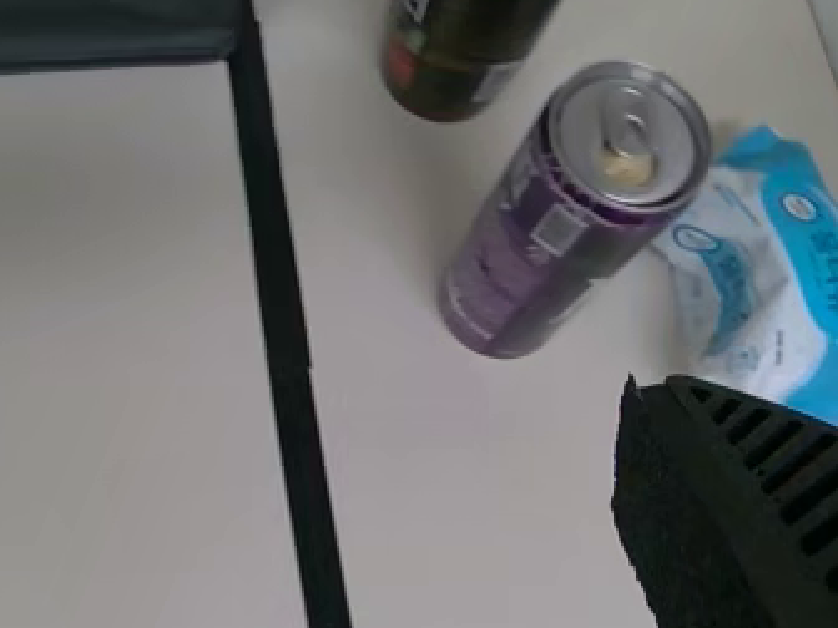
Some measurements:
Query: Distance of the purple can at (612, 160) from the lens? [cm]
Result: 31.1
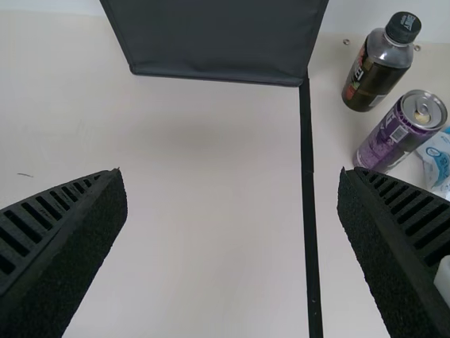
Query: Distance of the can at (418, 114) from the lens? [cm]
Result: 35.4
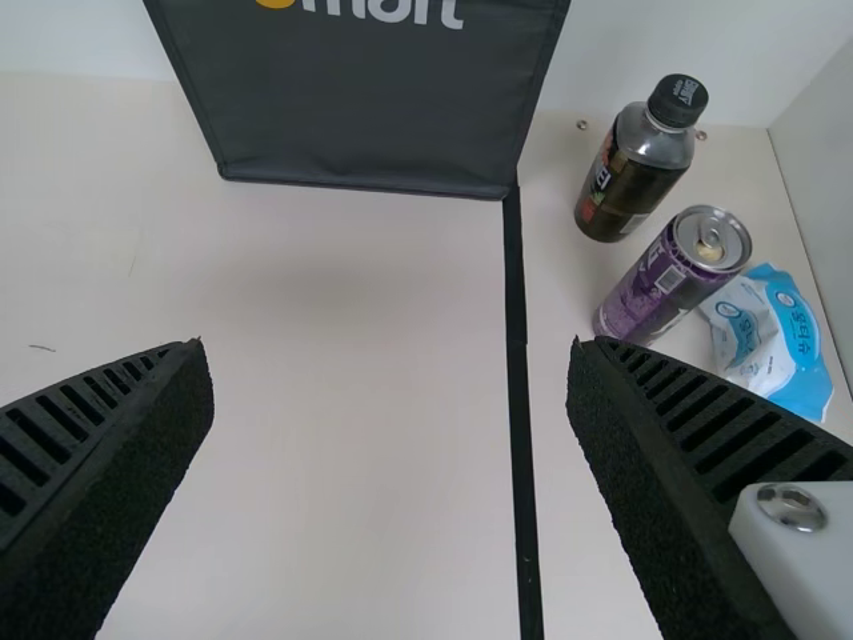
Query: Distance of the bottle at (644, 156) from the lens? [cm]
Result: 42.3
